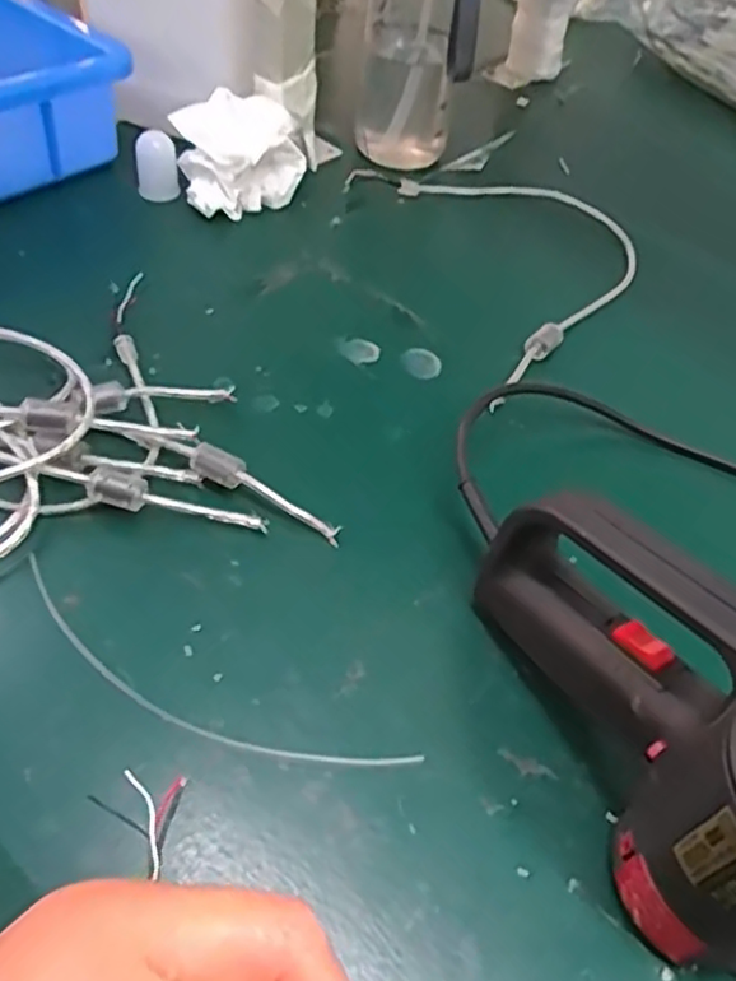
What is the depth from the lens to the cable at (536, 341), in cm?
55.9
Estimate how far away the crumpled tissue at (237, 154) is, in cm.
56.7
